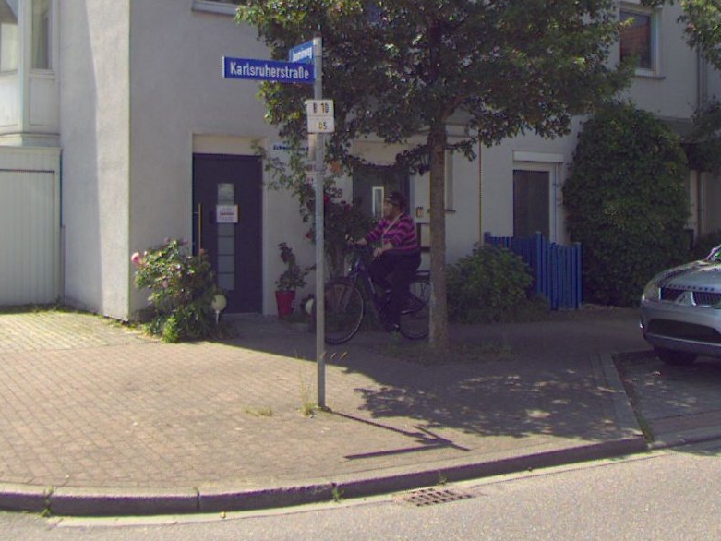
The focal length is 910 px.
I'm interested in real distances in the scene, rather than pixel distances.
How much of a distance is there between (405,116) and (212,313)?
3.85 metres

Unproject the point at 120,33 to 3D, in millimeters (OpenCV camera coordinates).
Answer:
(-3022, -2855, 11224)

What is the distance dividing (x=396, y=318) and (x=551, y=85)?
135 inches

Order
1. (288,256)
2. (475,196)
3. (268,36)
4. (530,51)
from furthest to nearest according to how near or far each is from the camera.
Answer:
(475,196) > (288,256) > (268,36) > (530,51)

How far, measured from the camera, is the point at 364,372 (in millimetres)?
8359

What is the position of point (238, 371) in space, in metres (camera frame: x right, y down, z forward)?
(-1.09, 0.86, 8.12)

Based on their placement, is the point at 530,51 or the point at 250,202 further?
the point at 250,202

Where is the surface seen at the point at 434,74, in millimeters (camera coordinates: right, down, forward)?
(759, -1956, 9351)

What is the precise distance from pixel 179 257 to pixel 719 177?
34.1 feet

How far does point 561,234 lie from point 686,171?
10.8ft

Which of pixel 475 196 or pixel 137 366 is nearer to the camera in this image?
pixel 137 366

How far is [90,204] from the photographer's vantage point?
12690 mm

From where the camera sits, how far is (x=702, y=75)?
16768 mm

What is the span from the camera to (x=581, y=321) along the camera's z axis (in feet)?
39.2

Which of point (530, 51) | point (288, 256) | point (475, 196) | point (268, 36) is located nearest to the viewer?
point (530, 51)

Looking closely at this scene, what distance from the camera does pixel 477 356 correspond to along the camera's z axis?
912 centimetres

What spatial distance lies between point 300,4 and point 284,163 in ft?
14.9

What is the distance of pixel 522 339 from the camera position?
10.3 meters

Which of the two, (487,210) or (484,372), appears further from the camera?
(487,210)

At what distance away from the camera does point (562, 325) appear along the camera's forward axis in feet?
37.7

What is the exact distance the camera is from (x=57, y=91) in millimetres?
14264

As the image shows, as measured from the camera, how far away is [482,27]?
8803mm

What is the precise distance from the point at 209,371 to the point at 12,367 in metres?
1.73
